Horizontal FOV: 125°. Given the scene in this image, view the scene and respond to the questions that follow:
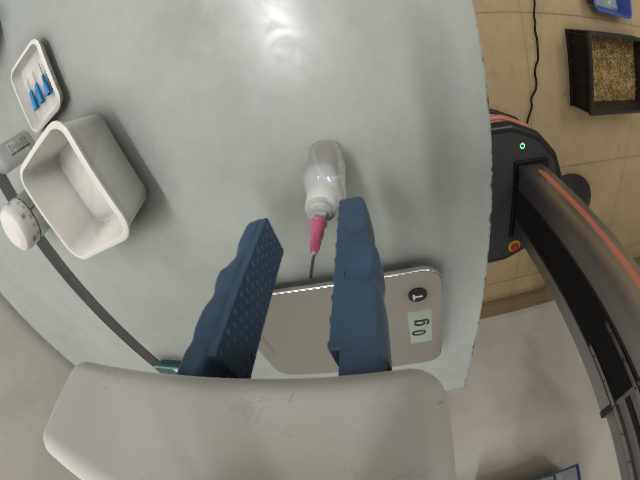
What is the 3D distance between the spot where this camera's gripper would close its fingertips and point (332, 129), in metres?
0.082

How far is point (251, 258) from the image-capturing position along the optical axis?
0.116 meters

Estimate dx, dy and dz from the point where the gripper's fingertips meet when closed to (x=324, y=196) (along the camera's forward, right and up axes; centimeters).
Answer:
(0.8, -0.9, 1.2)

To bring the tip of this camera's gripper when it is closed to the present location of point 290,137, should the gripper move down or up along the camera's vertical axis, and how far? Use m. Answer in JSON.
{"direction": "up", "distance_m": 0.061}

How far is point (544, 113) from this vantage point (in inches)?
29.96

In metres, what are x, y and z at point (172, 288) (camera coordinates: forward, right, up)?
(0.311, -0.173, -0.057)

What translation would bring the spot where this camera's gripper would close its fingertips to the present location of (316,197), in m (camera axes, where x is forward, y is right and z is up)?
(0.009, -0.013, 0.012)

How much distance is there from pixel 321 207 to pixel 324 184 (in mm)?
16

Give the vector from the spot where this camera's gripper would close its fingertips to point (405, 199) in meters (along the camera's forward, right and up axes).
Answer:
(0.079, 0.054, 0.021)

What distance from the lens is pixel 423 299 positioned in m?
0.253

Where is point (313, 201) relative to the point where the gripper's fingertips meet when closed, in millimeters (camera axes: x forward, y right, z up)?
(10, -14, 10)

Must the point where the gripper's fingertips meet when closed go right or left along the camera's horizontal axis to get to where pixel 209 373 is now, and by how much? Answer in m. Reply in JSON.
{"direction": "left", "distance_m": 0.045}

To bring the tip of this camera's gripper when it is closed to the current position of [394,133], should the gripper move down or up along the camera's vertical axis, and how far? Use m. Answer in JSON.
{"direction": "up", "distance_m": 0.062}

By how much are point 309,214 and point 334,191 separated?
0.74 inches

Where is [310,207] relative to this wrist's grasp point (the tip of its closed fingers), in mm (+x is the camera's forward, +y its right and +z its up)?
(9, -16, 7)

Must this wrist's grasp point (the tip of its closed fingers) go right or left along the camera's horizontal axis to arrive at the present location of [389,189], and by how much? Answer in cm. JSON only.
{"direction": "right", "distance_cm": 4.0}

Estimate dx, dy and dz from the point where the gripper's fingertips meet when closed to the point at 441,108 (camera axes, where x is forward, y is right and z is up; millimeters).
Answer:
(33, 69, 77)

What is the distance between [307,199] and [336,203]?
15 millimetres

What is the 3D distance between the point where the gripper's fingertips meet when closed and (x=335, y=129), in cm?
8.2

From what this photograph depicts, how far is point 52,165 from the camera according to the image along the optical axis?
0.656 feet
